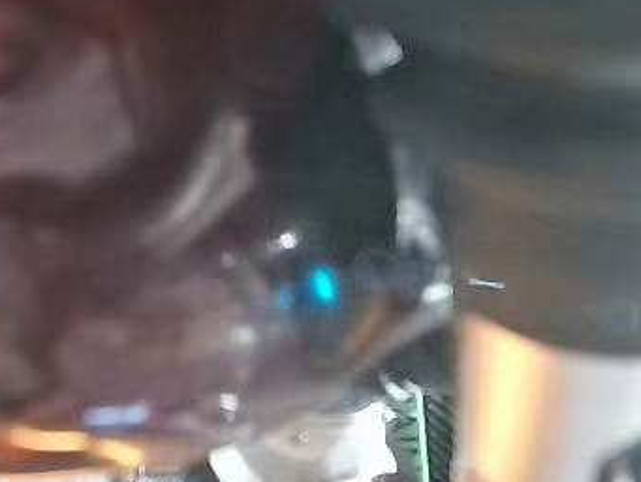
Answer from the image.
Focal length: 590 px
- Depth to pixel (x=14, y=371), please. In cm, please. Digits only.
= 6.6
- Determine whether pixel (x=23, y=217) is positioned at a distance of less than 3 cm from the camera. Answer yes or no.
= no
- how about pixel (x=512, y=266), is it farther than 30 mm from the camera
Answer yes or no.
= yes
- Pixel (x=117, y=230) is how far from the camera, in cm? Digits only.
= 6.7
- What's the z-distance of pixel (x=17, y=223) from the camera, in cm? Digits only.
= 6.6
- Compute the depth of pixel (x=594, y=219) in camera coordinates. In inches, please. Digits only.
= 2.4
